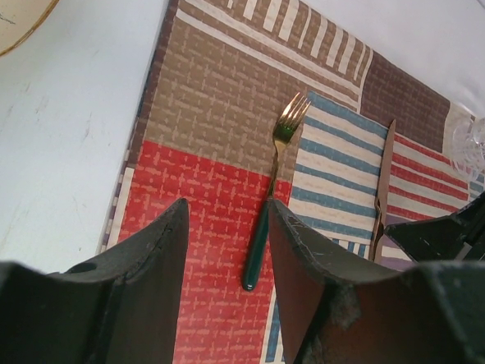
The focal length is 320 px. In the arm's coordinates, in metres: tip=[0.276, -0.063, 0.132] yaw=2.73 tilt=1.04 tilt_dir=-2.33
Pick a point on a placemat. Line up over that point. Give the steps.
Placemat: at (243, 45)
Where the gripper would land: (154, 201)
Gap right in the image ≈ 0.083 m
Gap up in the image ≈ 0.144 m
Image right, in the arm's axes = (cos(yaw), sin(yaw)) = (cos(2.73), sin(2.73)) = (-0.916, 0.400)
Image up, in the arm's axes = (-sin(yaw), cos(yaw)) = (-0.400, -0.916)
Move = gap right * image right + gap up * image up = 0.083 * (-0.916, 0.400) + 0.144 * (-0.400, -0.916) = (-0.134, -0.099) m
New position = tip + move = (0.276, -0.063) + (-0.134, -0.099) = (0.142, -0.162) m
Length of the move = sqrt((-0.134)^2 + (-0.099)^2) = 0.167 m
Lined up before the move (within 0.02 m)? 0.167 >= 0.02, so no
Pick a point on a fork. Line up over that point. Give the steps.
Fork: at (292, 115)
Where the gripper would land: (154, 201)
Gap right in the image ≈ 0.141 m
Gap up in the image ≈ 0.084 m
Image right, in the arm's axes = (cos(yaw), sin(yaw)) = (cos(2.73), sin(2.73)) = (-0.916, 0.400)
Image up, in the arm's axes = (-sin(yaw), cos(yaw)) = (-0.400, -0.916)
Move = gap right * image right + gap up * image up = 0.141 * (-0.916, 0.400) + 0.084 * (-0.400, -0.916) = (-0.163, -0.021) m
New position = tip + move = (0.276, -0.063) + (-0.163, -0.021) = (0.113, -0.084) m
Length of the move = sqrt((-0.163)^2 + (-0.021)^2) = 0.164 m
Lined up before the move (within 0.02 m)? 0.164 >= 0.02, so no
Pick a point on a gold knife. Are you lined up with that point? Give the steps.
Gold knife: at (382, 193)
Where the gripper would land: (154, 201)
Gap right in the image ≈ 0.284 m
Gap up in the image ≈ 0.002 m
Image right, in the arm's axes = (cos(yaw), sin(yaw)) = (cos(2.73), sin(2.73)) = (-0.916, 0.400)
Image up, in the arm's axes = (-sin(yaw), cos(yaw)) = (-0.400, -0.916)
Move = gap right * image right + gap up * image up = 0.284 * (-0.916, 0.400) + 0.002 * (-0.400, -0.916) = (-0.261, 0.112) m
New position = tip + move = (0.276, -0.063) + (-0.261, 0.112) = (0.015, 0.049) m
Length of the move = sqrt((-0.261)^2 + 0.112^2) = 0.284 m
Lined up (within 0.02 m)? 0.284 >= 0.02, so no
